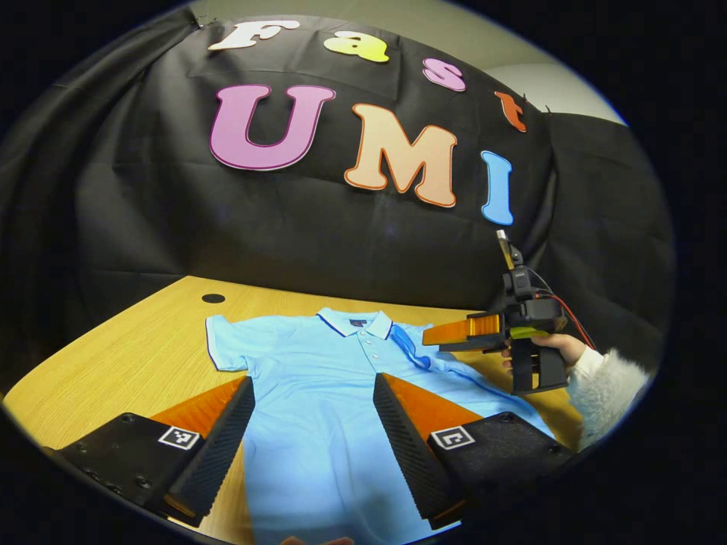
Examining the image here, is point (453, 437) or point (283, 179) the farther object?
point (283, 179)

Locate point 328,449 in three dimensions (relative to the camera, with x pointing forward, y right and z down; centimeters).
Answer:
(16.7, -2.2, 18.7)

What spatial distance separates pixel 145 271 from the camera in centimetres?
45.6

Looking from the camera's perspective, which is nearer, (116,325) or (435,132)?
(116,325)

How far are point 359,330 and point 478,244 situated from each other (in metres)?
0.472

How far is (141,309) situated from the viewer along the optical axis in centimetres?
30.0

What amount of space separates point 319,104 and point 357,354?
2.162 ft

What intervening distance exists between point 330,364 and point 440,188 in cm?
55.2

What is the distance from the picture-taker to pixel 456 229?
64.5 centimetres

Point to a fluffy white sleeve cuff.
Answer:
[604, 389]

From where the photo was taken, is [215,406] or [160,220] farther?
[160,220]

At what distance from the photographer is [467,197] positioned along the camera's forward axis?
625mm

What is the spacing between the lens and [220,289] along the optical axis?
0.514 meters

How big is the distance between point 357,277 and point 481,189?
47.9cm

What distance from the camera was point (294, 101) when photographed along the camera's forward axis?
0.458 m

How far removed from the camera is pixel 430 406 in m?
0.102

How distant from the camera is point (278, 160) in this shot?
1.628 feet

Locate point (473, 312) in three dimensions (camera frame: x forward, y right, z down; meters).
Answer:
(0.737, 0.371, 0.143)
